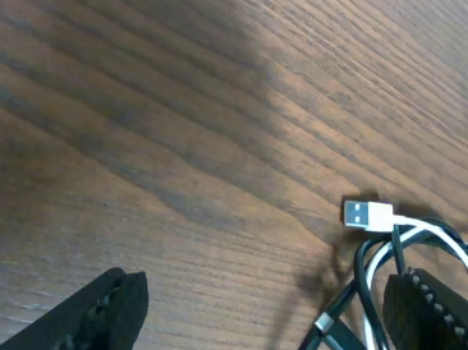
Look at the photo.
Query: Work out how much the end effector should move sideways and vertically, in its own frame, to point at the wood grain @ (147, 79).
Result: left by 4.6 centimeters, up by 2.5 centimeters
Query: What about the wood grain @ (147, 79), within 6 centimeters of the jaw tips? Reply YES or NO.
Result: NO
